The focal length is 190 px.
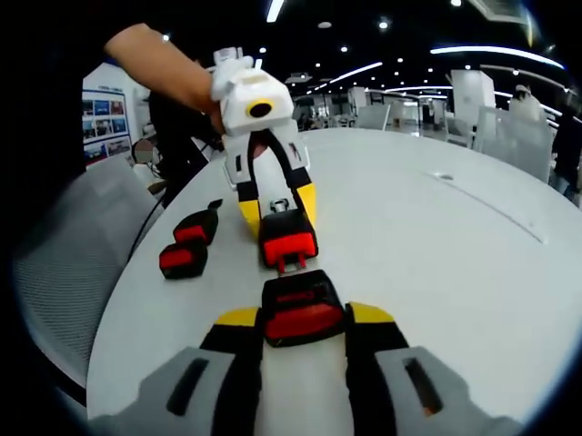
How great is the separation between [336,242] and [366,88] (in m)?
7.116

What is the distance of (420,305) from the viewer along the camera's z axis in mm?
110

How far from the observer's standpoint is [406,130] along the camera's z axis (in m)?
4.737

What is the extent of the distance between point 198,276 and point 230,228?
0.092 m

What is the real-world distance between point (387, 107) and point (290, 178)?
1449mm

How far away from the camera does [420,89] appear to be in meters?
4.166

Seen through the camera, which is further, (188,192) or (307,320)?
(188,192)

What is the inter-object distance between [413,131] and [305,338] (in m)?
6.362

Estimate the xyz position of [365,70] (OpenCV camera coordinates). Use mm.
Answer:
(2142, -4865, 4433)

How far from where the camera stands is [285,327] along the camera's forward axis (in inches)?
3.82

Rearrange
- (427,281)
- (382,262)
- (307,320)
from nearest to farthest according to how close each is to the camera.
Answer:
(307,320) → (427,281) → (382,262)

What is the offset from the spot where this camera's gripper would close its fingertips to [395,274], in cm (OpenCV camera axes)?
(7.7, -1.7, 1.7)

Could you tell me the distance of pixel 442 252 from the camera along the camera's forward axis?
148 mm

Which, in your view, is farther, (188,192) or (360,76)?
(360,76)

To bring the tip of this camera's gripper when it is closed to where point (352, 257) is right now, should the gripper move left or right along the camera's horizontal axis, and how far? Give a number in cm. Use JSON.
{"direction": "right", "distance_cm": 4.6}

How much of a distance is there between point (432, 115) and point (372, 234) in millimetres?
6482

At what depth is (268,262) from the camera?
0.164m

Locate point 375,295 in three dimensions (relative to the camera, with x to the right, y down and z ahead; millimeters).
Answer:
(58, 56, 129)

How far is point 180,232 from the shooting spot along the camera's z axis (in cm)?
20.1

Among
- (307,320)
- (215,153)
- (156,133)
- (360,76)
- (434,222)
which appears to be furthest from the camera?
(360,76)

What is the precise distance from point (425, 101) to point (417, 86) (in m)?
0.673

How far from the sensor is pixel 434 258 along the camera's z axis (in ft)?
0.478

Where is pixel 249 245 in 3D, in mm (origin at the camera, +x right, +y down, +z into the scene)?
(-55, 27, 210)

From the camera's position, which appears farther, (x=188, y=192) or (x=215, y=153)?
(x=215, y=153)

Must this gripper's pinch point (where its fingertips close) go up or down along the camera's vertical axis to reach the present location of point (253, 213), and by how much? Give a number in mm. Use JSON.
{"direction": "up", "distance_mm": 70}

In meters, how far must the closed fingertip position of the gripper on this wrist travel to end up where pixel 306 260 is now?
0.058

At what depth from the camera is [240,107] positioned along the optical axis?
0.132 meters
